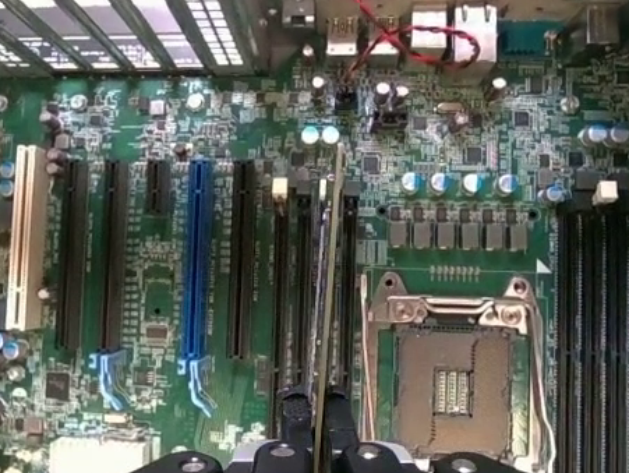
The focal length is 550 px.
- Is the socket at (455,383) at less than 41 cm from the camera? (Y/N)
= Y
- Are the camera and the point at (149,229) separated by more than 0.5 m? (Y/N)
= N
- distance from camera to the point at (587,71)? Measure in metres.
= 0.259
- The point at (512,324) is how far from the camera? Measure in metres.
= 0.245
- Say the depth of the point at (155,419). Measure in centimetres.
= 24.7
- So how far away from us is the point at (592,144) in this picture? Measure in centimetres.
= 25.1
